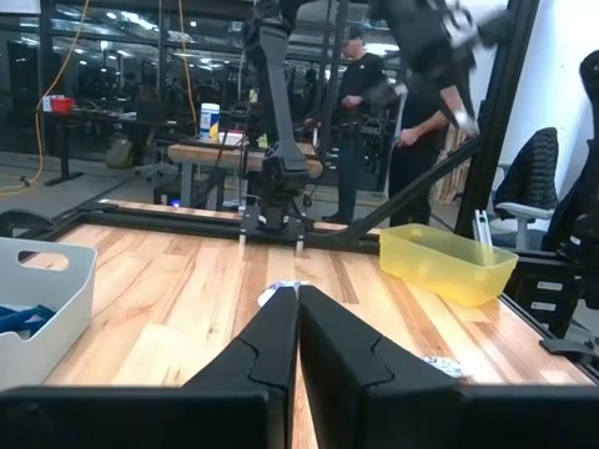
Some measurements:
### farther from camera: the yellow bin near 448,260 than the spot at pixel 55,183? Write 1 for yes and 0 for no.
0

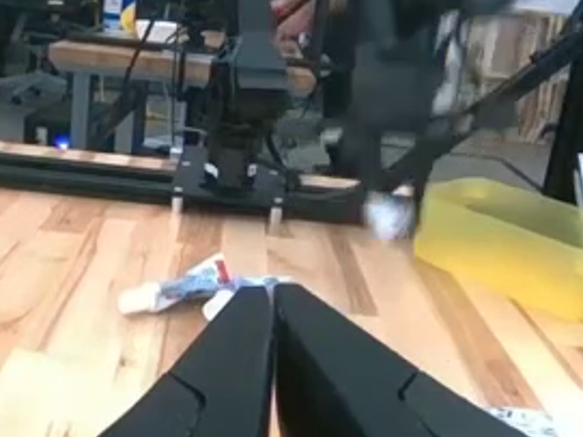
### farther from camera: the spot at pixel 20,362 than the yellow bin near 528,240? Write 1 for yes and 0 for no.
0

